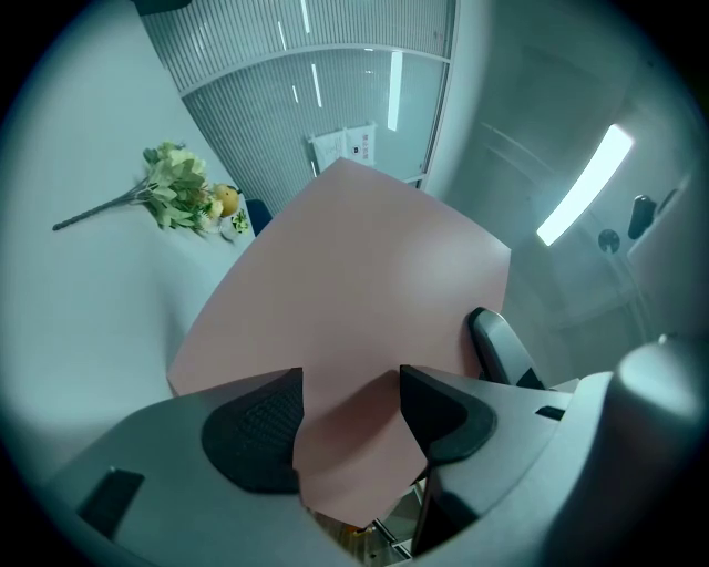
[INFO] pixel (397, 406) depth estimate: 9.0 cm
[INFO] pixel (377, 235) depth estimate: 11.9 cm
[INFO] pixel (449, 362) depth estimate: 10.0 cm
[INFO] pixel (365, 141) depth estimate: 99.8 cm
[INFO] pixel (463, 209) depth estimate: 225.9 cm
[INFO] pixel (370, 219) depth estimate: 12.2 cm
